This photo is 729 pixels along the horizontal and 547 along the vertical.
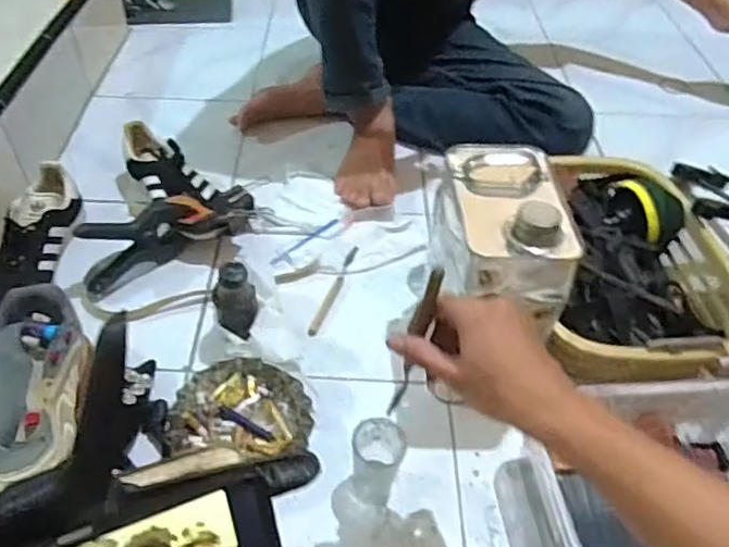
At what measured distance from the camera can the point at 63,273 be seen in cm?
79.4

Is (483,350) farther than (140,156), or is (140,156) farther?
(140,156)

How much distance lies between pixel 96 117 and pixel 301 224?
1.513 ft

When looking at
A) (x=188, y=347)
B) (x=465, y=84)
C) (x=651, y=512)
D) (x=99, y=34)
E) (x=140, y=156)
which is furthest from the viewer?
(x=99, y=34)

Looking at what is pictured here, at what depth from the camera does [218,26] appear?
1.33m

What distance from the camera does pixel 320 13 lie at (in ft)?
2.92

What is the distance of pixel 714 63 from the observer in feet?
4.35

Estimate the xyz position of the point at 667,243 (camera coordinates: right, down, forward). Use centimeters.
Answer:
(39.0, -4.1, 86.1)

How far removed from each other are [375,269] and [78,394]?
40.5cm

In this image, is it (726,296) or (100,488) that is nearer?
(100,488)

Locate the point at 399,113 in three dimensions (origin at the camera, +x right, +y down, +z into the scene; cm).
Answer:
(5.6, -26.1, 103.6)

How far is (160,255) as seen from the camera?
839 mm

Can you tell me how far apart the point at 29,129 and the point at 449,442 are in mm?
730

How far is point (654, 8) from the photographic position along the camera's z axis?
145.6 centimetres

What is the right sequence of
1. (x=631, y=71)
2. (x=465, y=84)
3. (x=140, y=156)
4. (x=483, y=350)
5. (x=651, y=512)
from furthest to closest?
(x=631, y=71) > (x=465, y=84) > (x=140, y=156) > (x=483, y=350) > (x=651, y=512)

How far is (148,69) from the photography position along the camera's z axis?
121.8 cm

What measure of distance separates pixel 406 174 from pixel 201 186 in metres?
0.33

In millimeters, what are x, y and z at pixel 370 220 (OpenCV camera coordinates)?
(7, -78, 919)

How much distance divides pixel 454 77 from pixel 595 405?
751 millimetres

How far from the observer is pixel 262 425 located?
0.67 m

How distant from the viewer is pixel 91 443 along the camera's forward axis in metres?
0.31

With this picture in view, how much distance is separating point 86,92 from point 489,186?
0.79m

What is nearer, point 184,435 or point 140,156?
point 184,435
